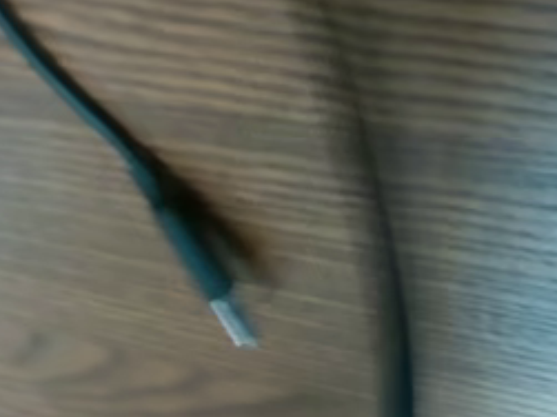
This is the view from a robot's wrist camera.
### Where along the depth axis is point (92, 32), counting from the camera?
Roughly 15.9 centimetres.

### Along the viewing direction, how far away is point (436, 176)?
Roughly 14.2 centimetres.

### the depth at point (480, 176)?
Roughly 13.7 centimetres.

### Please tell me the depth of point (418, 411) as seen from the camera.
Roughly 18.8 centimetres.

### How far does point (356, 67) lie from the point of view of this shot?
Roughly 13.6 centimetres.

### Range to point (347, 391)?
Roughly 19.6 centimetres.

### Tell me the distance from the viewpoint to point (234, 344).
Roughly 20.4 centimetres.

